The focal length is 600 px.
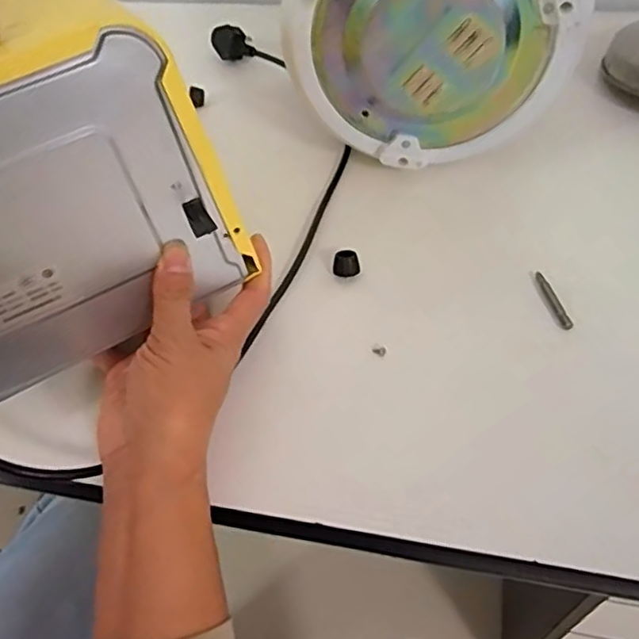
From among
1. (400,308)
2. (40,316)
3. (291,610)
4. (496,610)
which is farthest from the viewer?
(291,610)

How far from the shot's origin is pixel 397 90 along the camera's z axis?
0.428m

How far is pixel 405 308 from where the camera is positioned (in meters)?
0.449

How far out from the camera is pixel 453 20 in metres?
0.387

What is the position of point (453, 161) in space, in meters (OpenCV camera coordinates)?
(0.108, -0.127, 0.480)

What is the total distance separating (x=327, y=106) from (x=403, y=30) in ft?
0.277

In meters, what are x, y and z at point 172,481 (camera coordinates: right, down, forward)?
(-0.070, 0.077, 0.286)

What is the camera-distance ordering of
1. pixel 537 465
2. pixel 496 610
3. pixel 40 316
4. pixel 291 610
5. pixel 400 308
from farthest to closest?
1. pixel 291 610
2. pixel 496 610
3. pixel 400 308
4. pixel 537 465
5. pixel 40 316

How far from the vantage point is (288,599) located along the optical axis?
1111mm

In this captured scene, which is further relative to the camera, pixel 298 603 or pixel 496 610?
pixel 298 603

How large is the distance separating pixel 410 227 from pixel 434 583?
2.676 feet

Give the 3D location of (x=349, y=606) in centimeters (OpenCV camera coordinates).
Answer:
(5.4, 51.9, 108.4)

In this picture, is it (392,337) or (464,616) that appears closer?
(392,337)

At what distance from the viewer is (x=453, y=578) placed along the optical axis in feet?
3.431

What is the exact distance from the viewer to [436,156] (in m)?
0.480

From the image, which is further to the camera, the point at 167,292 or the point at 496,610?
the point at 496,610

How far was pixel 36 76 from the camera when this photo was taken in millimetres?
257

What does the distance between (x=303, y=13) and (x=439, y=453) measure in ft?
1.024

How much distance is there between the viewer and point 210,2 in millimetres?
714

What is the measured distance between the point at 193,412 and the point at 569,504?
0.239 metres

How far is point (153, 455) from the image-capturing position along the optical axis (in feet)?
0.941

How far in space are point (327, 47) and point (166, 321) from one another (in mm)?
235

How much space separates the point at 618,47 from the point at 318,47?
0.303 metres
